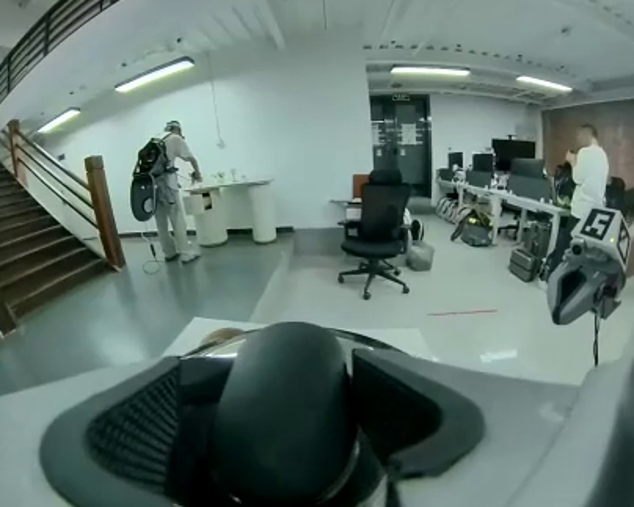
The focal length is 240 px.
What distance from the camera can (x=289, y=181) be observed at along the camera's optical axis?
297.4 cm

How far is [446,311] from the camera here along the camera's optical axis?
1.934m

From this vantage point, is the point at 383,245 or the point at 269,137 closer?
the point at 383,245

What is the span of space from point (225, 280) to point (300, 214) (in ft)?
5.042

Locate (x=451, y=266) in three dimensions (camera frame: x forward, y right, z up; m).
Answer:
(2.734, 1.586, -0.154)

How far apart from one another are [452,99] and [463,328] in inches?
208.15

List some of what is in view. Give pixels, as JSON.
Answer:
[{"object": "black handle", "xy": [284, 408]}]

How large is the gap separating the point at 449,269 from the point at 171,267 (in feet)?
9.995

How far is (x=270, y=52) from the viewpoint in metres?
2.381

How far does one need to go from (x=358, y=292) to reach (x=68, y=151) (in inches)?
216.68

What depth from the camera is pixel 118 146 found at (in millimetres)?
2727

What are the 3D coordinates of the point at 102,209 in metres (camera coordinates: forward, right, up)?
(1.818, -2.217, 0.458)

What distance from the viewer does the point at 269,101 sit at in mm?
2617

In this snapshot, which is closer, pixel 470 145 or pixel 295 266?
pixel 295 266

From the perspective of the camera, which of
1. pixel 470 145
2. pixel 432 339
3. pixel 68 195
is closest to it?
pixel 432 339

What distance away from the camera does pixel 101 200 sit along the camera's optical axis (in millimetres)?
1789

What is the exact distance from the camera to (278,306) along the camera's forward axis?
2073 mm

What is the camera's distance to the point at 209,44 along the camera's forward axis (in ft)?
7.060
